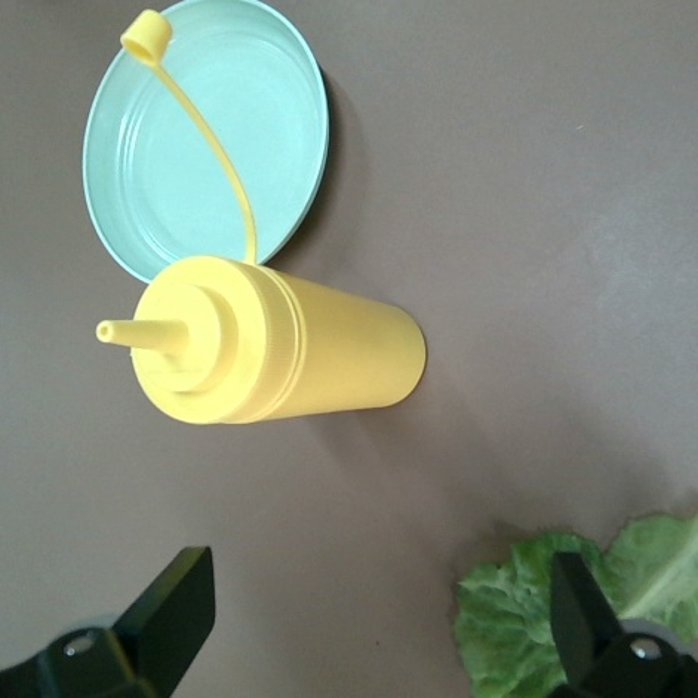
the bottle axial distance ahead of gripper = 48 mm
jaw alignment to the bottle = left by 40 mm, up by 54 mm
